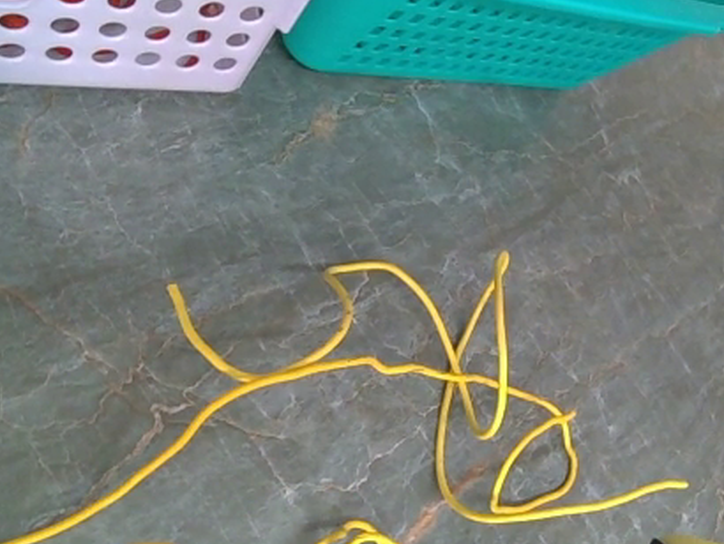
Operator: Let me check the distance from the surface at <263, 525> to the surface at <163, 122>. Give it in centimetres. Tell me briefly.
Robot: ~15.9 centimeters
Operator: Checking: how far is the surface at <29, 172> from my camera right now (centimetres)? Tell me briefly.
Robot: Looks like 24.8 centimeters.
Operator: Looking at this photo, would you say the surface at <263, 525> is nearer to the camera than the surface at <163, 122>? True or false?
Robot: True
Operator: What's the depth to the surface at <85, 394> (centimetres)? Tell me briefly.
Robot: Roughly 22.6 centimeters from the viewpoint.
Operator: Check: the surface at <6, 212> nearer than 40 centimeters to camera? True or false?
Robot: True
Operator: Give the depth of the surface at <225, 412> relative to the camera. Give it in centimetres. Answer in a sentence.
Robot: The surface at <225, 412> sits about 24.5 centimeters away.
